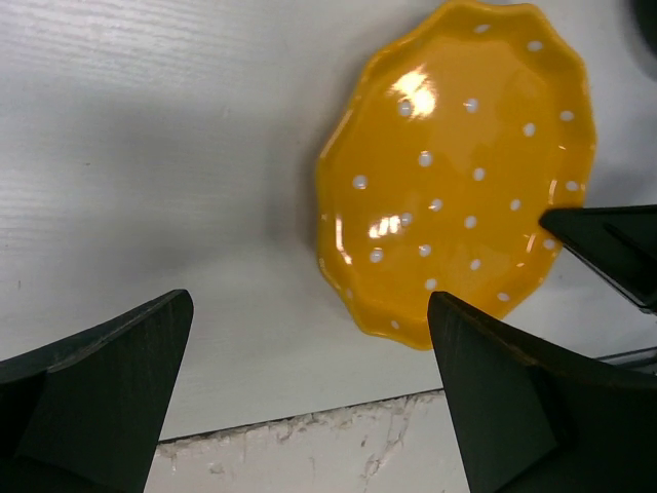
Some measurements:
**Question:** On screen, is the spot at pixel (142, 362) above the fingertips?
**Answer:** no

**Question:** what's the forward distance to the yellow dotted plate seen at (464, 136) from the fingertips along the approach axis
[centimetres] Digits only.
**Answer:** 11.2

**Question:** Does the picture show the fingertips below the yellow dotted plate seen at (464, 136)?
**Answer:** yes

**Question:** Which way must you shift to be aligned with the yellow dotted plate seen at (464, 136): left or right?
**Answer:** right

